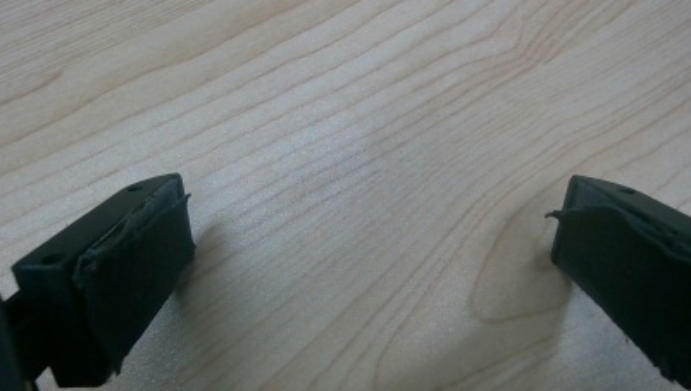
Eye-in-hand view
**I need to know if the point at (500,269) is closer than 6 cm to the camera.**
No.

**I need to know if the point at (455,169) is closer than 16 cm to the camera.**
Yes.

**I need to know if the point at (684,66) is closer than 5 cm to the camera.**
No.

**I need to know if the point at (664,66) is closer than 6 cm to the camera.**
No.

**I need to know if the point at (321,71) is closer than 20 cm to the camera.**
Yes.

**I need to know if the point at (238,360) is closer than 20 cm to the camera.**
Yes.

